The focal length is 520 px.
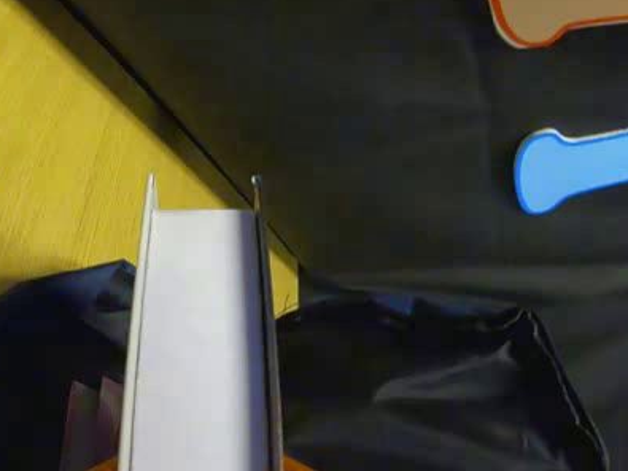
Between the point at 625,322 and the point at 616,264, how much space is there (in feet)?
0.748

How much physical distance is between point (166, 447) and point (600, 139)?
0.489m

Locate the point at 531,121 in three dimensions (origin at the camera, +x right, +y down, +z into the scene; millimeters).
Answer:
(203, -114, 422)

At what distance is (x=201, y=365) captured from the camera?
115 mm

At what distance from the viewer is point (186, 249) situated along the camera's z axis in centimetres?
13.6

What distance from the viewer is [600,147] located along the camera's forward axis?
0.447 metres

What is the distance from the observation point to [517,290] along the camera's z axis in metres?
0.807

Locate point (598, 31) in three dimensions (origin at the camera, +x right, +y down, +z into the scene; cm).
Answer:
(21.8, -16.4, 30.1)

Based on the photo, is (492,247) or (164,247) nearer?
(164,247)

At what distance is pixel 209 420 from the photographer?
0.106 metres

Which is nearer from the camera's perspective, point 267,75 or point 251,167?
point 267,75

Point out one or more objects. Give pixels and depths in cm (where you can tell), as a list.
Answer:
- schoolbag [450, 422]
- book [199, 374]: 11.3 cm

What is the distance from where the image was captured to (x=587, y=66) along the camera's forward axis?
1.117ft

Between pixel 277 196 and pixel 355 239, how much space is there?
14.6 cm

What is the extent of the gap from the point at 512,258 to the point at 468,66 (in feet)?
1.448

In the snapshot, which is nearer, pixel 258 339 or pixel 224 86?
pixel 258 339

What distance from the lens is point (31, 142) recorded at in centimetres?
32.1

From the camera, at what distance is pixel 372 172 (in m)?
0.503
